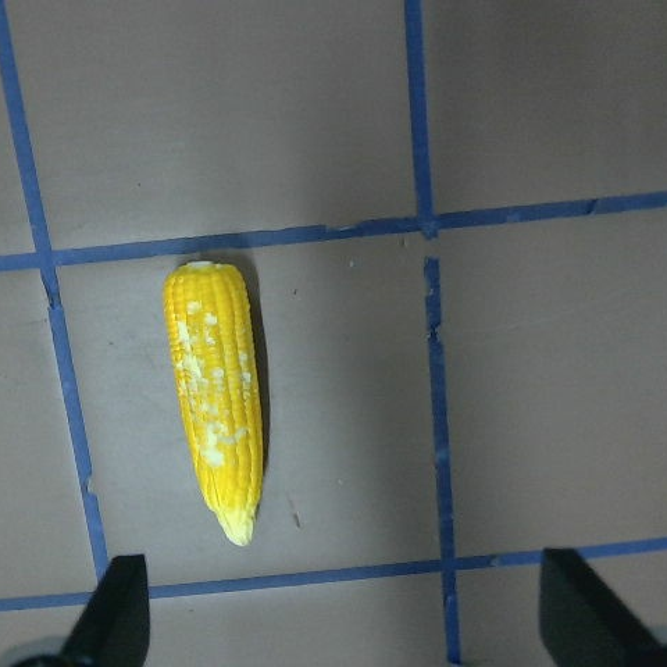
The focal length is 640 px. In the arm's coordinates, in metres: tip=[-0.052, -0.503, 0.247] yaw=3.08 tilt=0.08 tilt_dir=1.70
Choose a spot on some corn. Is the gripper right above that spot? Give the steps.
Corn: pixel (206, 295)
Where the gripper would land: (304, 348)
Gap right in the image ≈ -0.055 m
Gap up in the image ≈ 0.043 m
Image right, in the arm's axes = (cos(yaw), sin(yaw)) = (cos(3.08), sin(3.08)) = (-0.998, 0.062)
Image up, in the arm's axes = (-sin(yaw), cos(yaw)) = (-0.062, -0.998)
Move = gap right × image right + gap up × image up = -0.055 × (-0.998, 0.062) + 0.043 × (-0.062, -0.998) = (0.052, -0.046) m
New position = tip + move = (-0.052, -0.503) + (0.052, -0.046) = (0.000, -0.549) m
Distance to move = √(0.052² + (-0.046)²) = 0.069 m
Lined up (within 0.02 m)? 0.069 ≥ 0.02, so no
